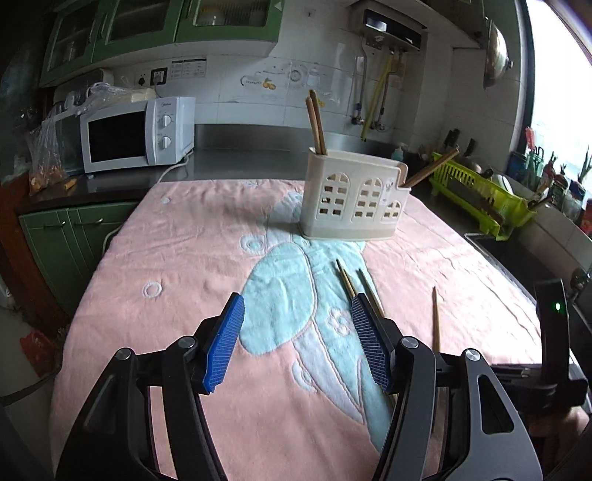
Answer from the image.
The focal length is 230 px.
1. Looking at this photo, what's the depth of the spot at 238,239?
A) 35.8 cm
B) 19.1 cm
A
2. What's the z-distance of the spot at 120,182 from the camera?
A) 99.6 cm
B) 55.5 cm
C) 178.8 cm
B
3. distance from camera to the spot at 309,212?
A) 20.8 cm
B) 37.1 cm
B
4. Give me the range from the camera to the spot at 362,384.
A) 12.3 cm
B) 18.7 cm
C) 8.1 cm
B
